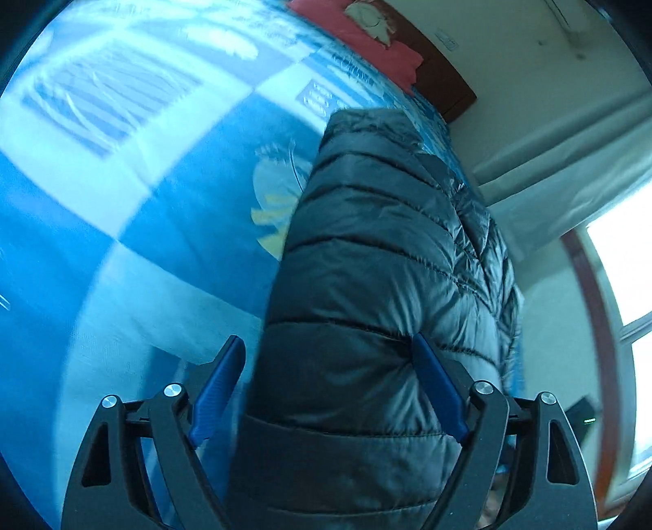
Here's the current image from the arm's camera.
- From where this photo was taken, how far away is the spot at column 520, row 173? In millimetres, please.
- 641 mm
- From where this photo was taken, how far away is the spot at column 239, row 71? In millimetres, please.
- 219 mm
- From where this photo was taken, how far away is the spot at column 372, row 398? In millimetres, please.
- 95 mm
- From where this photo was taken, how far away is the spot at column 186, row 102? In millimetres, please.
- 157 mm
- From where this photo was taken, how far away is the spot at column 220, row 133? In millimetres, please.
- 173 mm
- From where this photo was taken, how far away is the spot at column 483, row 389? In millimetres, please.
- 65 mm
